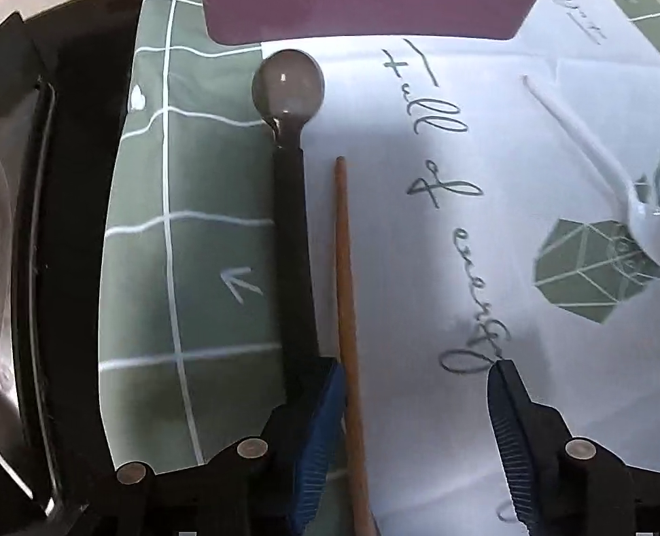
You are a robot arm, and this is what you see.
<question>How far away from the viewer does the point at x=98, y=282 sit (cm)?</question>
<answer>14.2 cm</answer>
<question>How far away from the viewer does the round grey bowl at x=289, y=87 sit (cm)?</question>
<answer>17.6 cm</answer>
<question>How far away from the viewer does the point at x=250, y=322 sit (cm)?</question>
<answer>13.9 cm</answer>
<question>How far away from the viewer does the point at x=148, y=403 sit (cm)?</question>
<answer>11.8 cm</answer>
